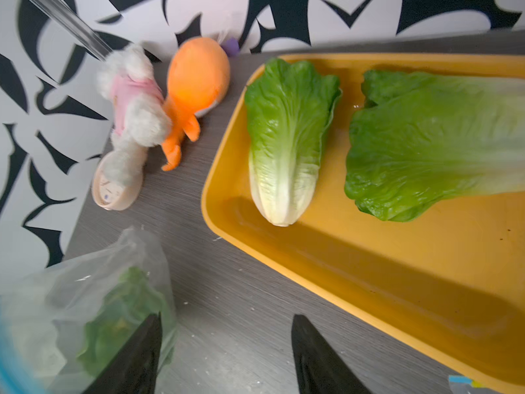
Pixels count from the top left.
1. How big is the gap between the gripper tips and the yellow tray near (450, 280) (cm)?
25.6cm
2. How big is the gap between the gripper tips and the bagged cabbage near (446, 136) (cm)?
22.2cm
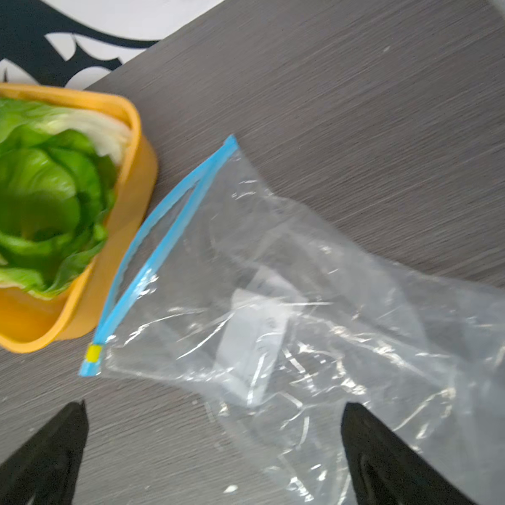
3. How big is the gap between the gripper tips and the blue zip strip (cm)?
17.0cm
